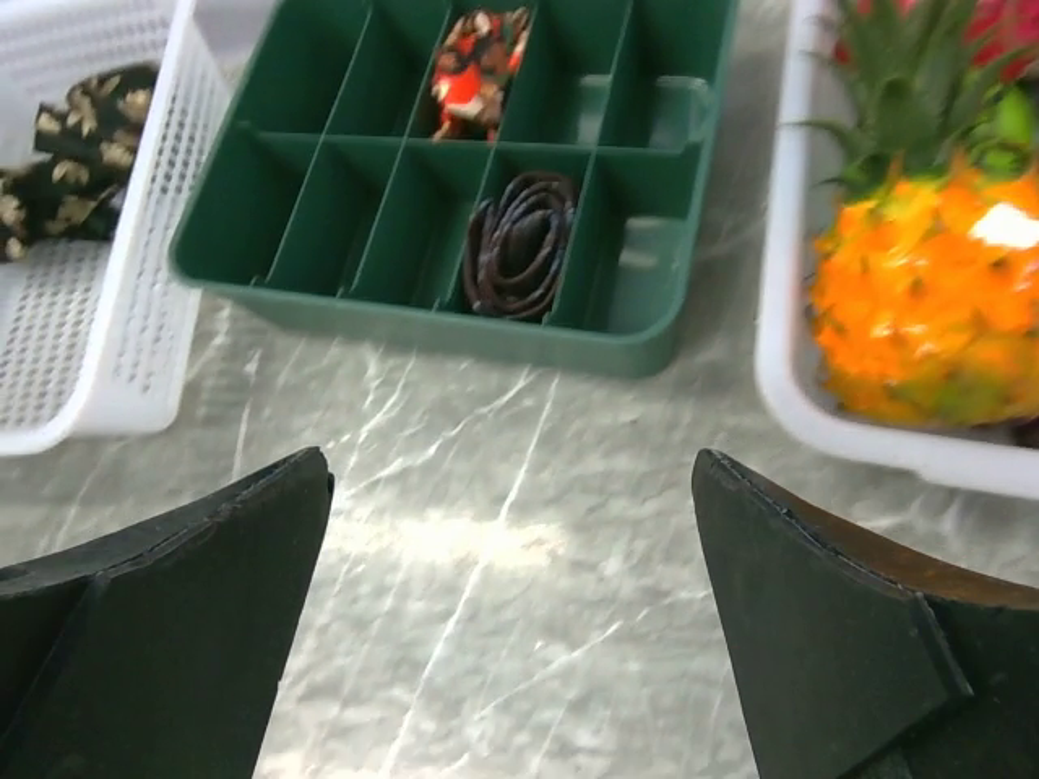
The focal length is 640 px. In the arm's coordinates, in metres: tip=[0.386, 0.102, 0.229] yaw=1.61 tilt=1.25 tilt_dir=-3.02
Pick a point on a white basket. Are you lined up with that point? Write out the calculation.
White basket: pixel (88, 356)
Going straight down, the gripper lands at: (628, 560)
Gap right in the picture ≈ -0.271 m
Gap up in the picture ≈ 0.101 m
Picture right, in the arm's axes = (cos(yaw), sin(yaw)) = (cos(1.61), sin(1.61)) = (-0.039, 0.999)
Picture up, in the arm's axes = (-sin(yaw), cos(yaw)) = (-0.999, -0.039)
Move = gap right × picture right + gap up × picture up = -0.271 × (-0.039, 0.999) + 0.101 × (-0.999, -0.039) = (-0.090, -0.275) m
Goal = tip + move = (0.386, 0.102) + (-0.090, -0.275) = (0.296, -0.173) m
Length of the move = √((-0.090)² + (-0.275)²) = 0.289 m
Lined up (within 0.02 m)? 0.289 ≥ 0.02, so no
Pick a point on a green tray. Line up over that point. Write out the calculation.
Green tray: pixel (327, 218)
Going straight down, the gripper lands at: (628, 560)
Gap right in the picture ≈ -0.180 m
Gap up in the picture ≈ 0.216 m
Picture right, in the arm's axes = (cos(yaw), sin(yaw)) = (cos(1.61), sin(1.61)) = (-0.039, 0.999)
Picture up, in the arm's axes = (-sin(yaw), cos(yaw)) = (-0.999, -0.039)
Move = gap right × picture right + gap up × picture up = -0.180 × (-0.039, 0.999) + 0.216 × (-0.999, -0.039) = (-0.209, -0.188) m
Goal = tip + move = (0.386, 0.102) + (-0.209, -0.188) = (0.177, -0.086) m
Length of the move = √((-0.209)² + (-0.188)²) = 0.281 m
Lined up to begin with (within 0.02 m)? 0.281 ≥ 0.02, so no
